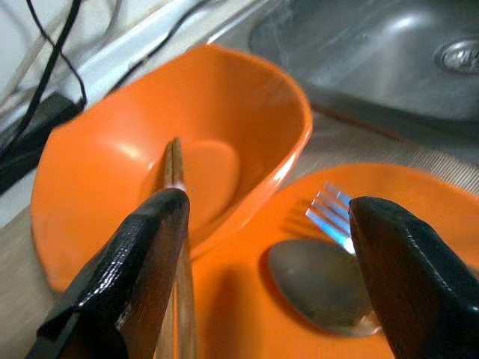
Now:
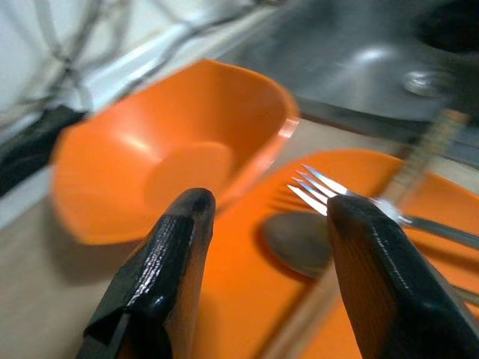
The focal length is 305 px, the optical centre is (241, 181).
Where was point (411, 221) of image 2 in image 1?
hidden
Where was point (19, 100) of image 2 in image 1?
[11, 88]
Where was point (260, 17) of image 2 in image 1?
out of view
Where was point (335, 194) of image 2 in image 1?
hidden
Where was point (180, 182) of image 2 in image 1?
hidden
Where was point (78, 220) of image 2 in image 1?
[52, 248]
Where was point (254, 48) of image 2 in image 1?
[270, 21]
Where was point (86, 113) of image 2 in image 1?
[84, 101]
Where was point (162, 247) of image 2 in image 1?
on the gripper
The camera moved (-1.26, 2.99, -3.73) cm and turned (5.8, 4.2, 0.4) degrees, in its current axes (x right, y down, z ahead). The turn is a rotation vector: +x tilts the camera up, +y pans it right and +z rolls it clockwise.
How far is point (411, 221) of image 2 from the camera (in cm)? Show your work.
Same point in image 1: hidden, so can't triangulate
Depth ≈ 16.7 cm
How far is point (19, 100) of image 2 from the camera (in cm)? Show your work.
Same point in image 1: (11, 88)
Lens distortion: small
Without the rotation = (11, 88) rotated by (-5.8, -4.2, -0.4) degrees = (-20, 118)
Disparity in x = -20 − 19 = -39 px
Pixels from centre = -20 − 241 = -261 px
Depth = (focal length × move right − pixels from centre × move ahead) ÷ disparity = (305 × (-1.26) − (-261) × (-3.73)) ÷ (-39) = (-384.3 − 973.53) ÷ (-39) = -1357.83 ÷ (-39) = 34.8 cm
